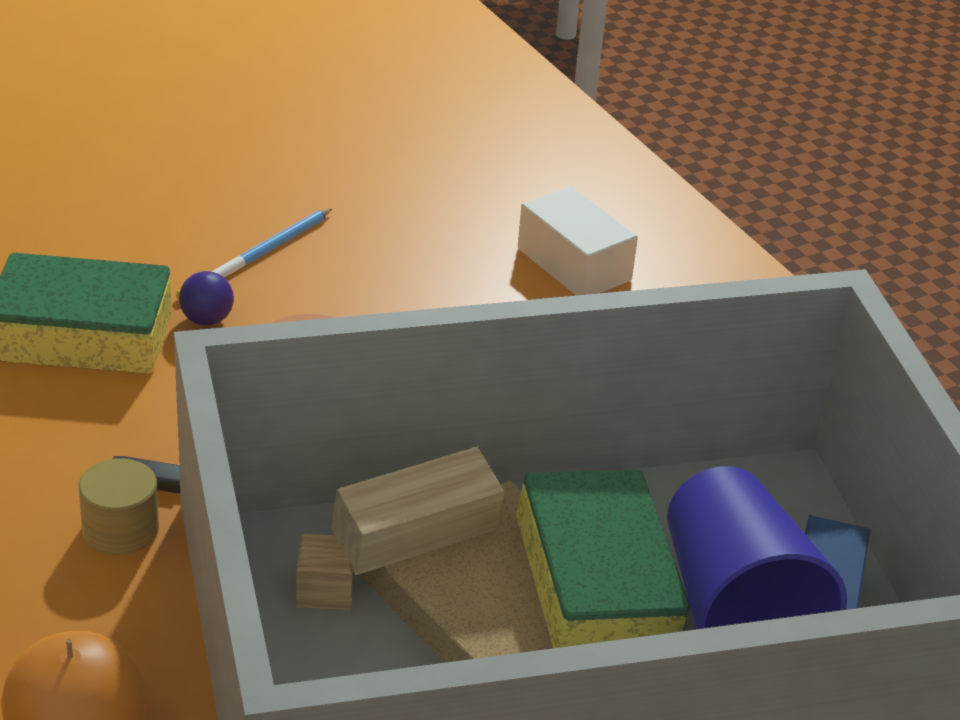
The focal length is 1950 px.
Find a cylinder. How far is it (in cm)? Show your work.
Position in the image: (119, 506)
Edge pixels: (115, 459), (123, 553)
Apparent size = sqrt((123 - 115)^2 + (553 - 459)^2) = 94 px
Real size: about 5.0 cm
Depth = focal length * real size / apparent size = 1950 * 5.0 / 94 = 103.7 cm
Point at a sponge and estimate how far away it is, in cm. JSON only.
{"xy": [83, 312], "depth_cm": 114.0}
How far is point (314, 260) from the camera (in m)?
1.258
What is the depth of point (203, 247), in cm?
126.2
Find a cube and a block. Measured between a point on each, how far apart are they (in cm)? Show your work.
Cube: pixel (323, 573), depth: about 99.3 cm
Block: pixel (416, 509), depth: about 98.7 cm
Difference in the image plane: about 5.8 cm
Depth difference = 99.3 - 98.7 = 0.6 cm
Total distance = sqrt(difference in the image plane^2 + depth difference^2) = sqrt(5.8^2 + 0.6^2) = 5.8 cm
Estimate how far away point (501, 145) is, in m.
1.382
